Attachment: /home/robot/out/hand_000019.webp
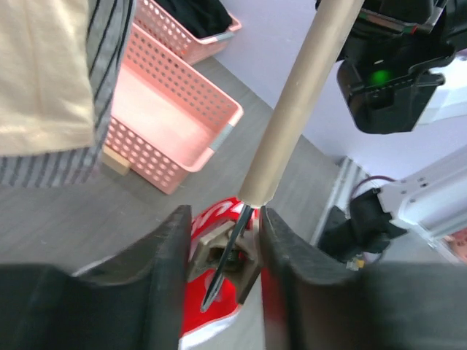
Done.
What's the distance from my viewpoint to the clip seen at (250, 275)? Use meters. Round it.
About 0.13 m
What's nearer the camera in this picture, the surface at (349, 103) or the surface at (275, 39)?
The surface at (349, 103)
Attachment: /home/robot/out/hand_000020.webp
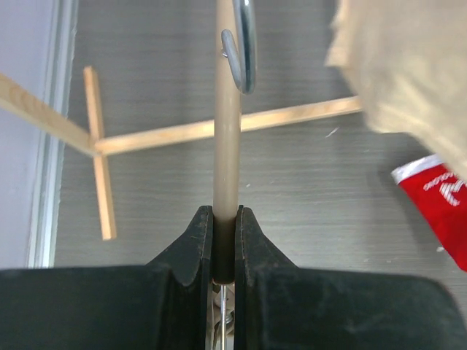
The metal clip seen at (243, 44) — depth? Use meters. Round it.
About 0.10 m
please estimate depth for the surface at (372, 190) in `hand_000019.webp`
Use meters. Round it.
About 0.52 m
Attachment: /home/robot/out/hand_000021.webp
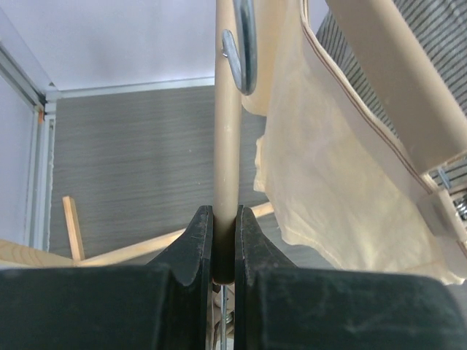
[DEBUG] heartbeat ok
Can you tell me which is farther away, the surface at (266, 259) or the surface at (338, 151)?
The surface at (338, 151)
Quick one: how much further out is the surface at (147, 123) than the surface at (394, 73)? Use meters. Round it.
About 0.50 m
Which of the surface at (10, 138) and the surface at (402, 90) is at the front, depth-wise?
The surface at (402, 90)
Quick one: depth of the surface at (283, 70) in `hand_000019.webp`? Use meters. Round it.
About 0.79 m
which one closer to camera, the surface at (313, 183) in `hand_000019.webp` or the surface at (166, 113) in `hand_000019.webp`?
The surface at (166, 113) in `hand_000019.webp`
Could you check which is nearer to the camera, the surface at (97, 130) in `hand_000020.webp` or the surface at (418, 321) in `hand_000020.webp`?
The surface at (418, 321) in `hand_000020.webp`
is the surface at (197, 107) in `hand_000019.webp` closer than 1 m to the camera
Yes
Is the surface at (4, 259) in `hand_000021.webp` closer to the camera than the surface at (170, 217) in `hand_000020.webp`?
Yes
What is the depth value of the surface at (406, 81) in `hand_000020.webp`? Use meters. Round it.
About 0.22 m
